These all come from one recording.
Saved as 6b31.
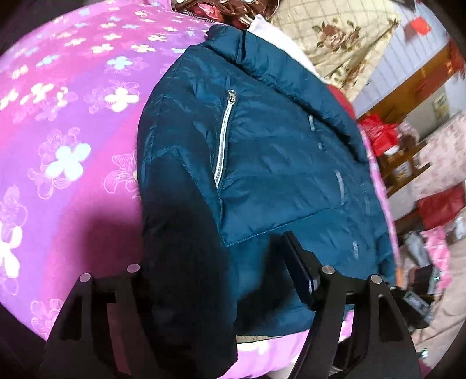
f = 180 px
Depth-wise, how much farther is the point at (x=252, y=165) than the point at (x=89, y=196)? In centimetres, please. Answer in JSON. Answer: {"value_cm": 6.0}
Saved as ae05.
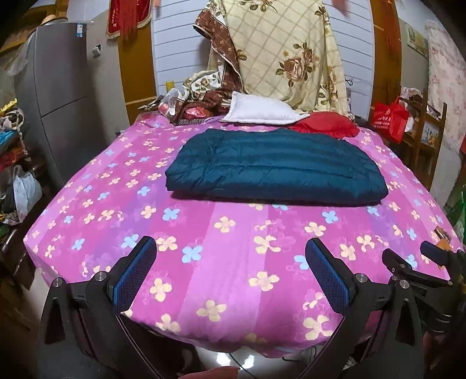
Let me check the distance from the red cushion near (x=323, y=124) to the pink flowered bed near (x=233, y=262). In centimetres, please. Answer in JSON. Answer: {"value_cm": 76.2}
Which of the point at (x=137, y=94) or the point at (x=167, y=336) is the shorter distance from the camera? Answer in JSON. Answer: {"value": "point at (x=167, y=336)"}
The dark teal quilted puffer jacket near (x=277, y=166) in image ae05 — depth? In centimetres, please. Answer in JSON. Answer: {"value_cm": 37.7}
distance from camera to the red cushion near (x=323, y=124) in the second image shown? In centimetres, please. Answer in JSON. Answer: {"value_cm": 73.0}
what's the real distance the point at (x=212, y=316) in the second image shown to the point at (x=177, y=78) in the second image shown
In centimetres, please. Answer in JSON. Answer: {"value_cm": 146.6}
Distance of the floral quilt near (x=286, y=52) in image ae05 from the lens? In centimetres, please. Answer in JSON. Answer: {"value_cm": 86.2}
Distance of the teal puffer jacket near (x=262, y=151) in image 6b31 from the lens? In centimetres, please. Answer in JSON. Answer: {"value_cm": 17.9}
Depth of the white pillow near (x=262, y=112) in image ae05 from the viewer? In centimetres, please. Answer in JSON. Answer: {"value_cm": 83.5}
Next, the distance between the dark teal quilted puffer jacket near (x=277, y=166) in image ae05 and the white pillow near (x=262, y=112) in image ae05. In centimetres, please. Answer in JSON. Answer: {"value_cm": 57.4}
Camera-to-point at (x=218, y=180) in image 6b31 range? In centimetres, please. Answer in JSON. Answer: {"value_cm": 13.7}
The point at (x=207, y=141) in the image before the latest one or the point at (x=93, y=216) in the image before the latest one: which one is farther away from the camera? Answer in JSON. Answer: {"value": "point at (x=207, y=141) in the image before the latest one"}
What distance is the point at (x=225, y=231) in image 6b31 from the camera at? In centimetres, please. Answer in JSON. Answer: {"value_cm": 11.9}
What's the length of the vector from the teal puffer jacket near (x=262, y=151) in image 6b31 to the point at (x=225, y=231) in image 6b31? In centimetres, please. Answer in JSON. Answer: {"value_cm": 9.7}
